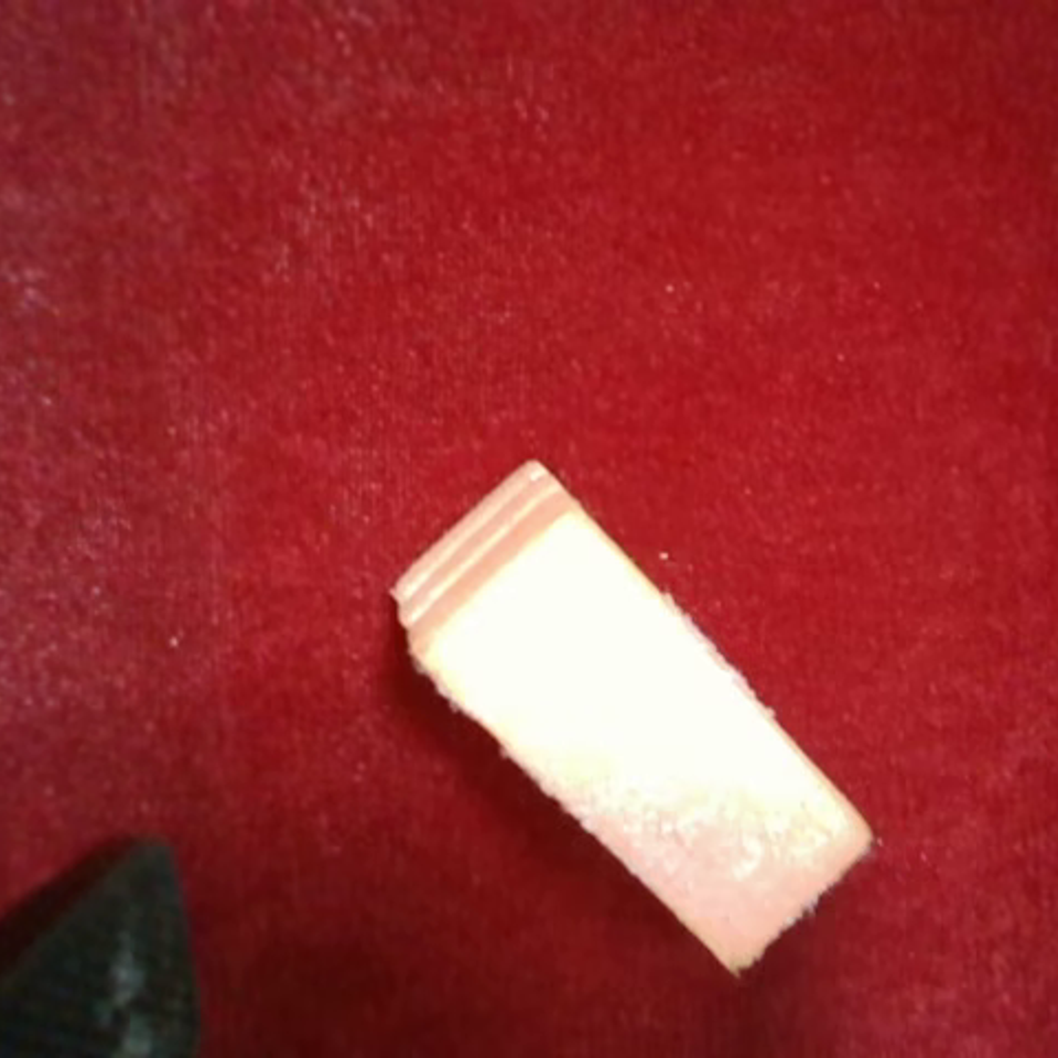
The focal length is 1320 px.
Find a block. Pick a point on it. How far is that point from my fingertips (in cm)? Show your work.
Where the fingertips would meet: at (742, 878), depth ~ 12.0 cm
Block: at (541, 629), depth ~ 15.8 cm
Forward = object depth - fingertip depth = 15.8 - 12.0 = 3.8 cm
Right of the fingertips ~ -2.2 cm
Down from the fingertips ~ -2.0 cm
Distance = sqrt(forward**2 + right**2 + down**2) = sqrt(3.8**2 + (-2.2)**2 + (-2.0)**2) = 4.8 cm
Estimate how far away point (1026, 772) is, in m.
0.220
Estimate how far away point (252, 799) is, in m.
0.188
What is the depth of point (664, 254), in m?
0.186
